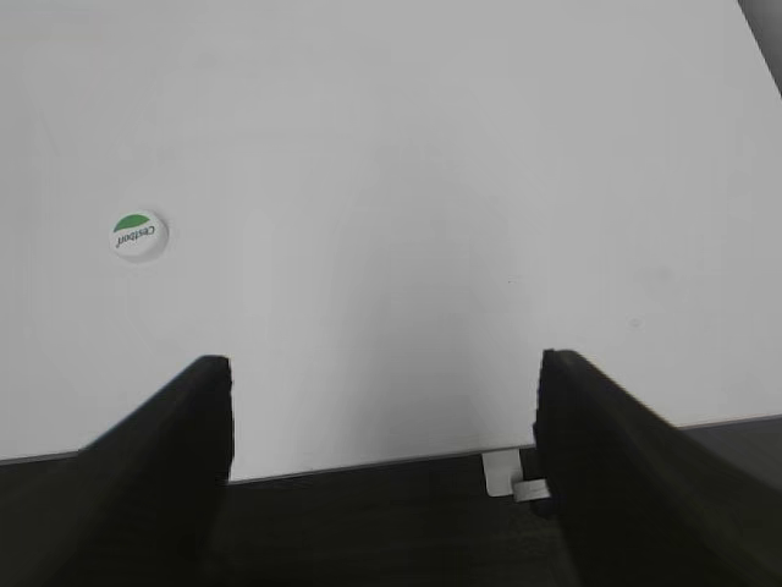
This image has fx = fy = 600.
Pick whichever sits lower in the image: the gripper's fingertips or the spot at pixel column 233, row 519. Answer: The spot at pixel column 233, row 519.
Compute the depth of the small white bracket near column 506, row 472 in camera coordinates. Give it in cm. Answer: 35.5 centimeters.
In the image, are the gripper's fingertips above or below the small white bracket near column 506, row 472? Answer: Above.
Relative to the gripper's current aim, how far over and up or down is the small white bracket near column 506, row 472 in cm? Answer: Right 7.2 centimeters, down 18.1 centimeters.
